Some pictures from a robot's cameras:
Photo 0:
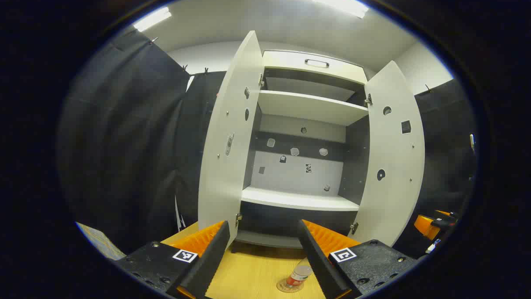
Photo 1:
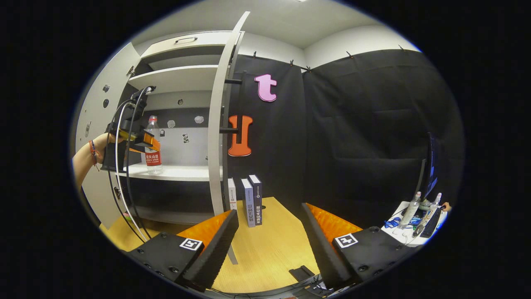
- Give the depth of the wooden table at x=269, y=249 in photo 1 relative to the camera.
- 449 mm
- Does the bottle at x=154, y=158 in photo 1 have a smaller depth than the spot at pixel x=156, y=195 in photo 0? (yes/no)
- yes
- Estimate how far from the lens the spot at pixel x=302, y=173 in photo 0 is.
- 706 mm
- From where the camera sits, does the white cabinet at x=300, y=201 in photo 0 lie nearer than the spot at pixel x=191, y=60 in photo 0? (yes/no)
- yes
